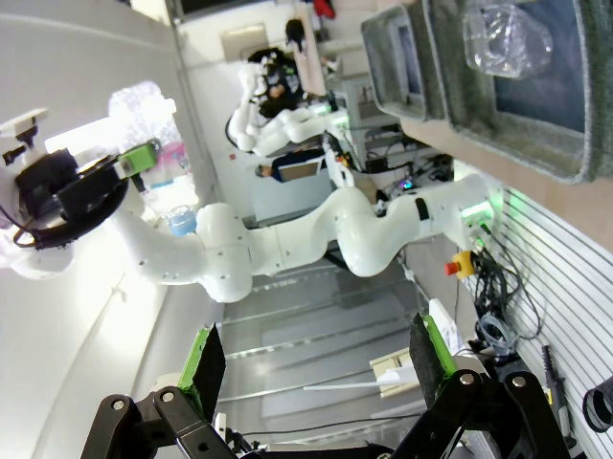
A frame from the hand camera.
(1) How much distance separates the camera from the point at (244, 171)? Report lengths in m.
Solution: 5.40 metres.
(2) How much distance separates the camera from the point at (249, 313)? Report lengths in m.
Solution: 4.38 metres.
(3) How much distance separates the camera from the point at (149, 370)? Report lengths in m.
Solution: 2.32 metres.
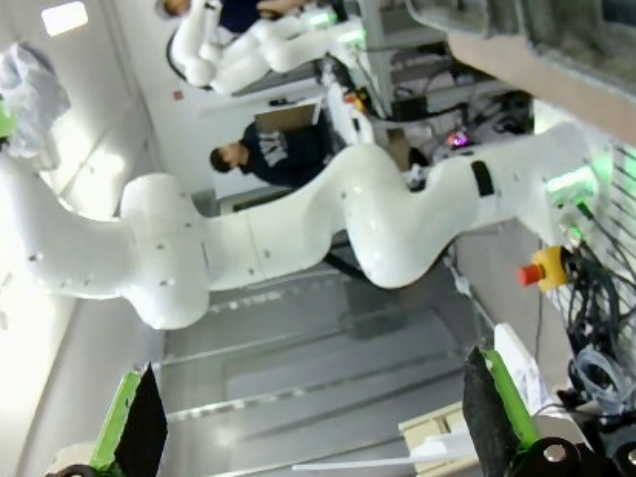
(4) How much distance separates the camera from the point at (103, 16)? Report lengths in m.
Solution: 4.60 metres.
(5) How much distance separates the camera from the point at (242, 450)? Report lengths in m.
Solution: 3.57 metres.
(6) How much distance separates the camera from the point at (63, 359)? Report lengths in m.
Solution: 2.69 metres.
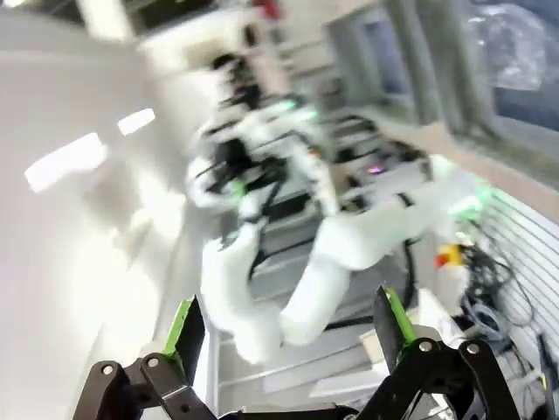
(7) How much distance separates the camera from the point at (400, 158)? Report lengths in m.
Solution: 2.49 metres.
(8) How much distance separates the camera from the point at (57, 144)? Report lengths in m.
Solution: 2.02 metres.
(9) How much distance separates the camera from the point at (187, 323)? Report lengths in m.
Solution: 0.12 metres.
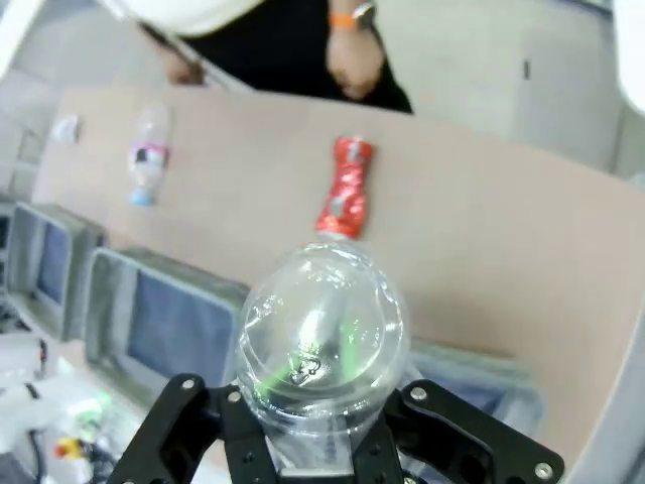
(10) How much distance separates the camera from the point at (140, 244)? Report lengths in m.
Solution: 0.58 metres.
(11) How much distance separates the camera from the point at (346, 422)? Report lengths in m.
Solution: 0.09 metres.
(12) How much distance separates the camera from the point at (30, 93)? Report lengths in m.
Solution: 2.34 metres.
